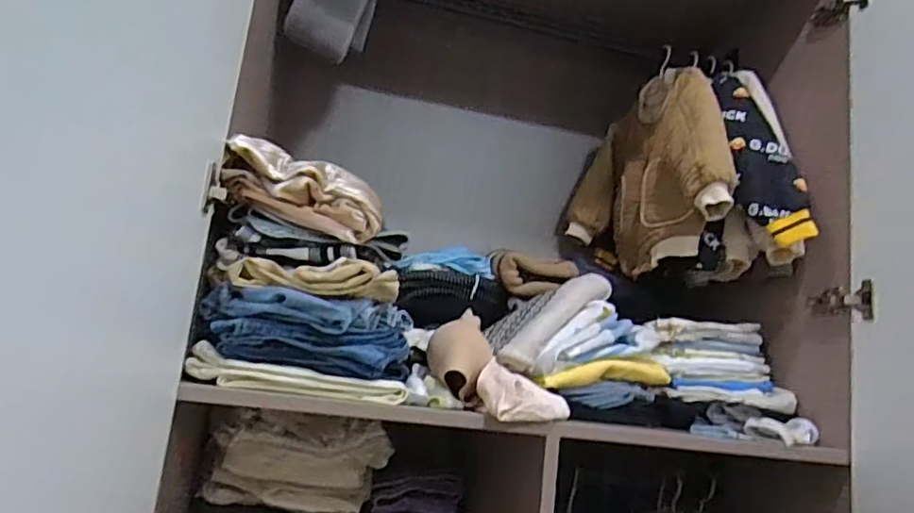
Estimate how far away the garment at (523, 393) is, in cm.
79.5
